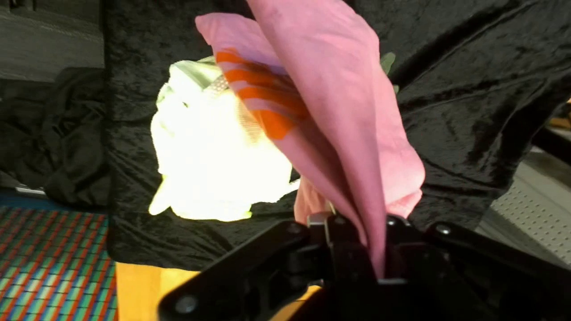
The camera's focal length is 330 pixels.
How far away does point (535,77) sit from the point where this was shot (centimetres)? 44.0
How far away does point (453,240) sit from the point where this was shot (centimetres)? 11.6
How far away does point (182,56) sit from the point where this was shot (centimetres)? 36.6
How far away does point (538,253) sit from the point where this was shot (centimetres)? 102.2
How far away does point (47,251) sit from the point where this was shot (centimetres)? 109.7
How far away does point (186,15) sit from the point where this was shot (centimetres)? 34.6
